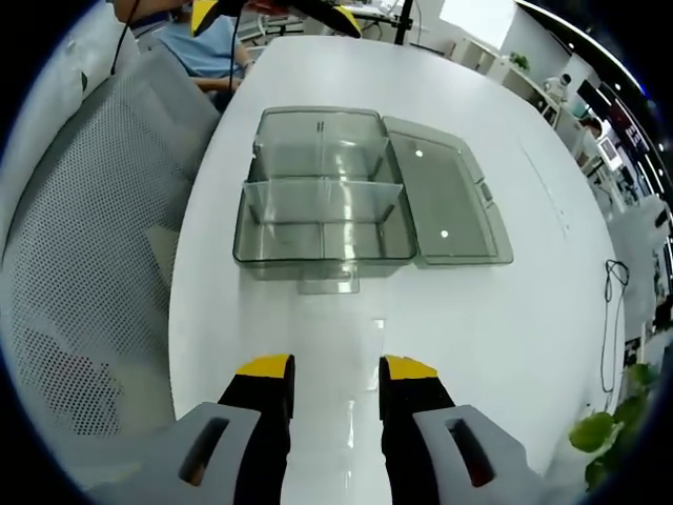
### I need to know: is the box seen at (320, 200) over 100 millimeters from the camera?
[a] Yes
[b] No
[a] Yes

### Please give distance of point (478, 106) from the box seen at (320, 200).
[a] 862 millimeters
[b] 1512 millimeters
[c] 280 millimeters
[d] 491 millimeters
[d] 491 millimeters

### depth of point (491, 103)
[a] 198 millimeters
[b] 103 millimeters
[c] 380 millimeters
[c] 380 millimeters

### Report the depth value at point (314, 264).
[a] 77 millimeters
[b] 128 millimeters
[b] 128 millimeters

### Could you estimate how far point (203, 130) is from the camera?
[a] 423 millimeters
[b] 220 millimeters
[b] 220 millimeters

